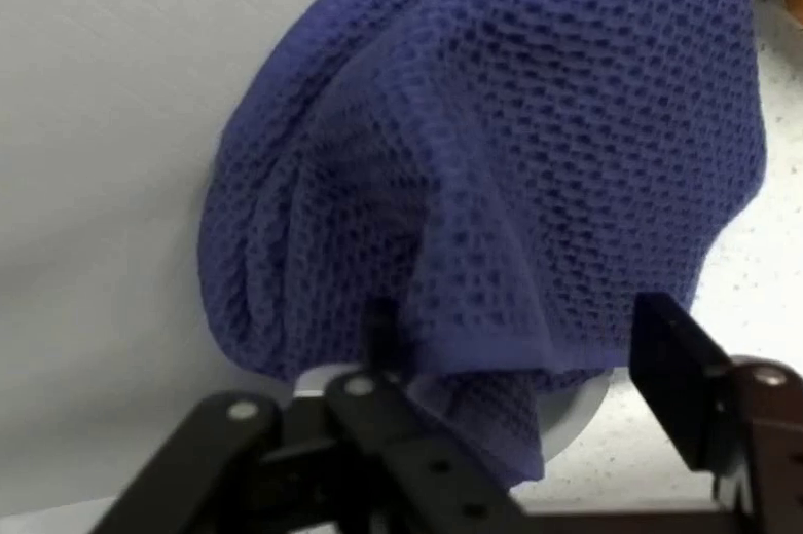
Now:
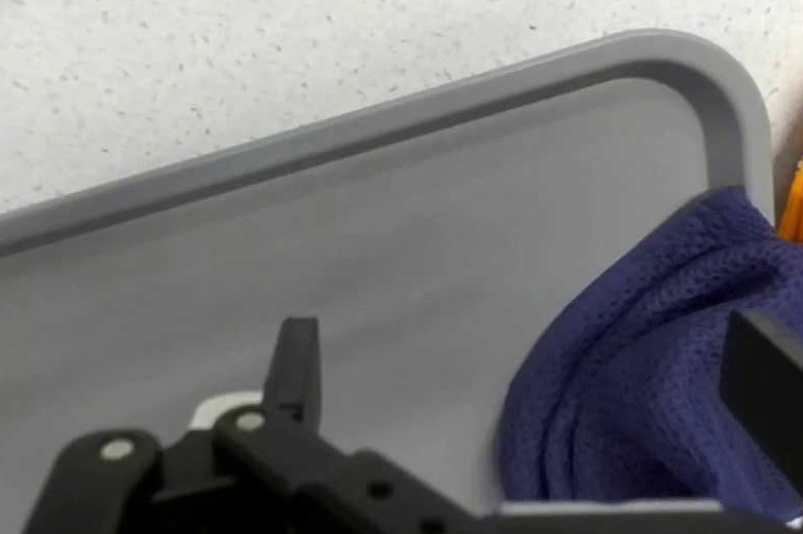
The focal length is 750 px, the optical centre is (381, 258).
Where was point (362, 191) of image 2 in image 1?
out of view
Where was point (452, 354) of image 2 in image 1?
[127, 67]
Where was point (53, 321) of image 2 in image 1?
out of view
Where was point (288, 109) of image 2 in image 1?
out of view
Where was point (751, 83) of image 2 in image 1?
out of view
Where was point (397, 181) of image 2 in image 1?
out of view
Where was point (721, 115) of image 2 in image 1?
out of view
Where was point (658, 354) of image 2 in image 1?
[400, 22]
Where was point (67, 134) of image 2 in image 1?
out of view
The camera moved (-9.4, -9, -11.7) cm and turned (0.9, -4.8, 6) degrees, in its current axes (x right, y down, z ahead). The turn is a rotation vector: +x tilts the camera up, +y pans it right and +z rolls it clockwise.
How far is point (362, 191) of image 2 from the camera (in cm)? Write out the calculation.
In image 1: out of view, so can't triangulate
Depth by eye ≈ 30.6 cm
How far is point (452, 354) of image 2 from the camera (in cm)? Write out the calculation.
In image 1: (127, 67)
Lens distortion: small
With the camera's turn undone = (127, 67) rotated by (-0.9, 4.8, -6) degrees = (179, 108)
Shift in x = 179 - 452 = -273 px
Pixels from centre = 179 - 381 = -202 px
Depth = (focal length * move right - pixels from centre * move ahead) / shift = (750 * (-9.4) - (-202) * (-11.7)) / (-273) = (-7050 - 2363.4) / (-273) = -9413.4 / (-273) = 34.5 cm
